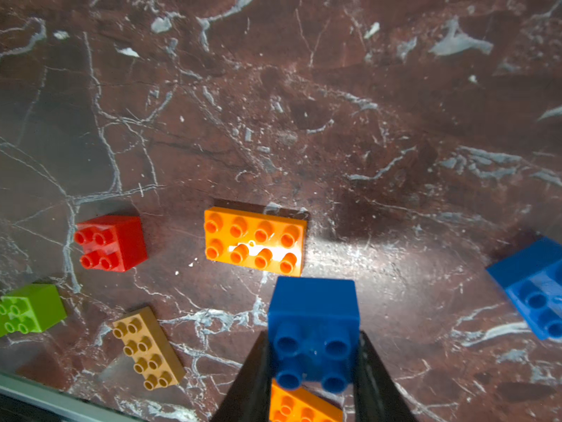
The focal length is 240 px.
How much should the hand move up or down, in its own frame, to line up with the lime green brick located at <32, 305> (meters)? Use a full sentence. In gripper coordinates, the vertical correction needed to align with the lime green brick located at <32, 305> is 0.066 meters down.
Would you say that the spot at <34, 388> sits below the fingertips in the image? Yes.
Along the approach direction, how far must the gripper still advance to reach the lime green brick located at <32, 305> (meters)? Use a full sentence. The forward distance from the fingertips along the gripper's axis to the lime green brick located at <32, 305> is 0.075 meters.
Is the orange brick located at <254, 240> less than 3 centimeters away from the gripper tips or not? no
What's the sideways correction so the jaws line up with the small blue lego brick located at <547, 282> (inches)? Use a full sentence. The lateral offset of the small blue lego brick located at <547, 282> from the gripper fingertips is 4.3 inches to the right.
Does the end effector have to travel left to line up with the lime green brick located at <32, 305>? yes
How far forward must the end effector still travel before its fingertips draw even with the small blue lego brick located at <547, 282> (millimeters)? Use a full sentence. The forward offset of the small blue lego brick located at <547, 282> from the gripper's fingertips along the approach axis is 22 millimeters.
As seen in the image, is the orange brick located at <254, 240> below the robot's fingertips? No.
